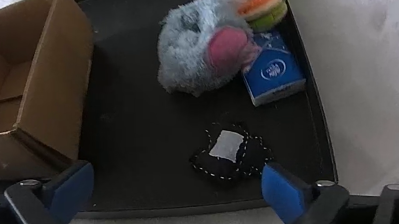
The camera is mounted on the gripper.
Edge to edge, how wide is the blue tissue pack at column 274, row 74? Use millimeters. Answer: It measures about 50 mm.
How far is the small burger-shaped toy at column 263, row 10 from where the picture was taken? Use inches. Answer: I'd estimate 11.6 in.
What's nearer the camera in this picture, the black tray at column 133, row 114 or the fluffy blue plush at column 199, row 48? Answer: It's the fluffy blue plush.
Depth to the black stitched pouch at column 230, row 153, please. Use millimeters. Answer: About 252 mm from the camera.
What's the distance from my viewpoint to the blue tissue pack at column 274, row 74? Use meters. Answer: That's 0.275 m.
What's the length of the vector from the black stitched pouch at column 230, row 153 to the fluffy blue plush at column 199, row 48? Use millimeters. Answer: It comes to 88 mm.
